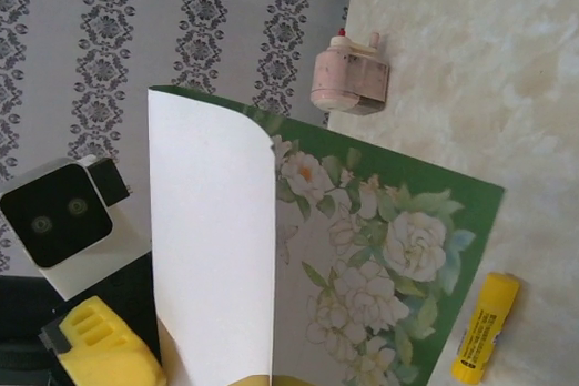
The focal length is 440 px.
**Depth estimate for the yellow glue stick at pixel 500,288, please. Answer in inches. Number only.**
13.7

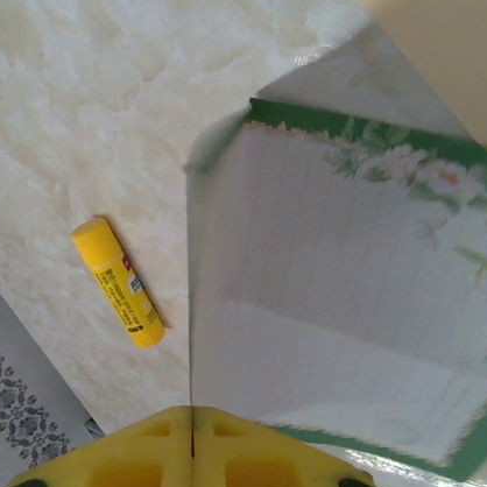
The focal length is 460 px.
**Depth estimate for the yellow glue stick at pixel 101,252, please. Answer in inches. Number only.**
11.7

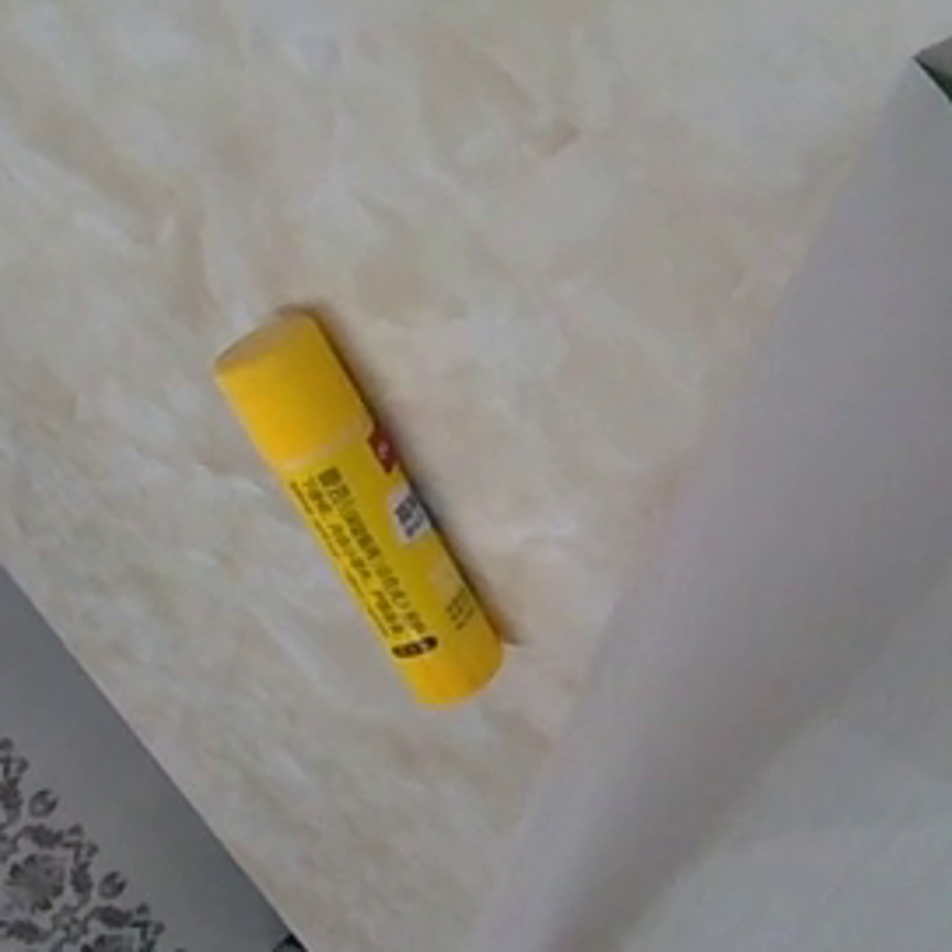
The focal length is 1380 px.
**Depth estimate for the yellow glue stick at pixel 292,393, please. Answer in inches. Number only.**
11.6

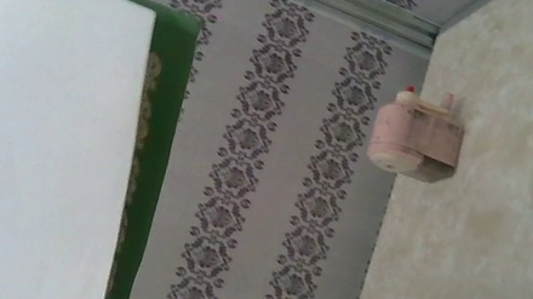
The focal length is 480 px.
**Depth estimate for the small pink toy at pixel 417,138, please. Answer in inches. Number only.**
19.5

